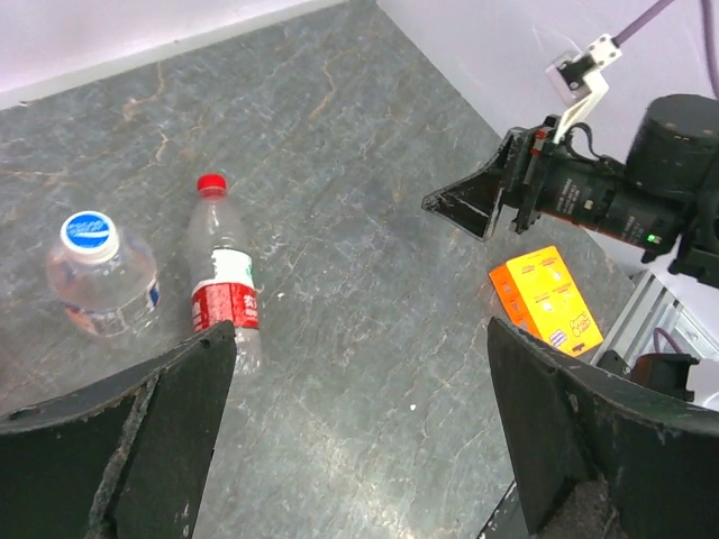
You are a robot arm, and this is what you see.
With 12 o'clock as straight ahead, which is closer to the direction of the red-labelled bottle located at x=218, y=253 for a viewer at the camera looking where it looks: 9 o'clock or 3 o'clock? 9 o'clock
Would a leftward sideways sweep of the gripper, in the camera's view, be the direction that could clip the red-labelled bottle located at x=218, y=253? yes
